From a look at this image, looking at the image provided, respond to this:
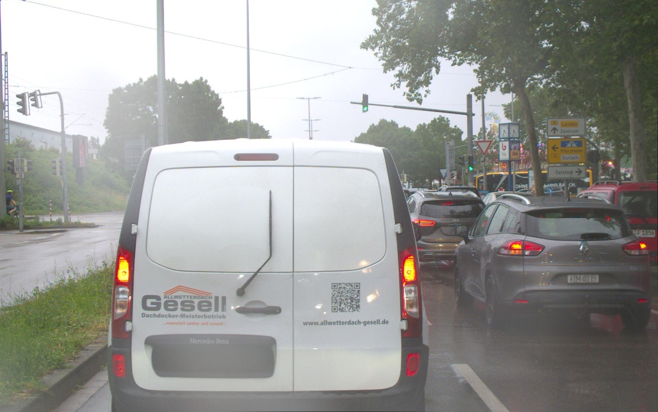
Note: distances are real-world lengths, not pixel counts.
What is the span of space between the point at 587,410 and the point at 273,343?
6642 mm

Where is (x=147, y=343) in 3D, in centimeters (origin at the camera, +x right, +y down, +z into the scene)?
(-93, 73, 607)

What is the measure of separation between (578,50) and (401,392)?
3352cm

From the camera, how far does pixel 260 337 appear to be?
6005mm

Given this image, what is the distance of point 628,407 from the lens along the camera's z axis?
38.6ft

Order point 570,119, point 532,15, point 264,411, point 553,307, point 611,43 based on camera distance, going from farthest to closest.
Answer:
1. point 570,119
2. point 532,15
3. point 611,43
4. point 553,307
5. point 264,411

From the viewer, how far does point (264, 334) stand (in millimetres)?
5987

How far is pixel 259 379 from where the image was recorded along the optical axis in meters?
5.96

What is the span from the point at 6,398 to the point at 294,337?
2.27 metres

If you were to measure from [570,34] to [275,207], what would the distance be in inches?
1315

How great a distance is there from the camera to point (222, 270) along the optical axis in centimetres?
601

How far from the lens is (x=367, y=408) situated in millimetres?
6001

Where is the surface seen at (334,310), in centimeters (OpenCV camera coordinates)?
(4, 55, 604)

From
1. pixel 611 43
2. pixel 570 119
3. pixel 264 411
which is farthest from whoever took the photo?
pixel 570 119

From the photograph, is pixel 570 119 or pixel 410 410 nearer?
pixel 410 410

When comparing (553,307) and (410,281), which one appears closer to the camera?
(410,281)

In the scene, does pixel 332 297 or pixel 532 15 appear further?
pixel 532 15

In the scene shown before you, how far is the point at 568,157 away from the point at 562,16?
7248mm

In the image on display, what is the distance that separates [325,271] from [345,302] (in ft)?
0.62

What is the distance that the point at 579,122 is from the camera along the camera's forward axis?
143ft

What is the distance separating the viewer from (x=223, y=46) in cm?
601

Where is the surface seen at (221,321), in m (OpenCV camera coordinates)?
(-0.53, 0.60, 5.93)

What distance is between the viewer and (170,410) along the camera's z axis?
5932mm
